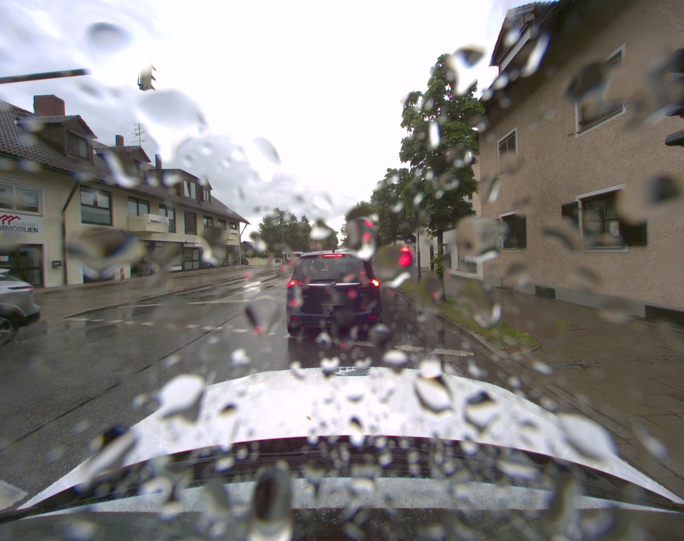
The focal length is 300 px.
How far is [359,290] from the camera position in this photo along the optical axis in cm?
513

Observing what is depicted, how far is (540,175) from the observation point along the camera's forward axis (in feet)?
29.5

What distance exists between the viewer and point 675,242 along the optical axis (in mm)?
5300

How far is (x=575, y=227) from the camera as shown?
7.60 meters

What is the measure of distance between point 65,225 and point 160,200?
253 inches

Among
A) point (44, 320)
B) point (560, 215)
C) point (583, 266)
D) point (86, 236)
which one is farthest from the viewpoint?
point (86, 236)

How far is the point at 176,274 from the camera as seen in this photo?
23.5m

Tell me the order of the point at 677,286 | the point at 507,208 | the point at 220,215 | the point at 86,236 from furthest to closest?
the point at 220,215 > the point at 86,236 > the point at 507,208 > the point at 677,286

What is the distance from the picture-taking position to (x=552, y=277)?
8.77m

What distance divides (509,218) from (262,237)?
51396mm

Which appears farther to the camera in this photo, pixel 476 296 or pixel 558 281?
pixel 476 296

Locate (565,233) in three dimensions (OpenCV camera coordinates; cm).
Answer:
(601, -98, 795)

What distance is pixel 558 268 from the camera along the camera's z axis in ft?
27.6

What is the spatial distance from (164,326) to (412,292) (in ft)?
25.2

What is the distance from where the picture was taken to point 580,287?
771 centimetres

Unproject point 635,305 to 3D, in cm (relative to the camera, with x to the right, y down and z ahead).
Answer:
(604, 70, 615)

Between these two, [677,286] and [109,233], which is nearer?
[677,286]

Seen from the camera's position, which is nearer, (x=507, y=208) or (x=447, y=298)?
(x=447, y=298)

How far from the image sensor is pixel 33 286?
6.31 meters

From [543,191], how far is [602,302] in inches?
142

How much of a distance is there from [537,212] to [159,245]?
25302 millimetres

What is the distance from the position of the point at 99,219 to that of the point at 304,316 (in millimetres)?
19569

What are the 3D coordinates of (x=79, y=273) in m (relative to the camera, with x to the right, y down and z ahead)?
(-14.50, 0.16, 16.52)
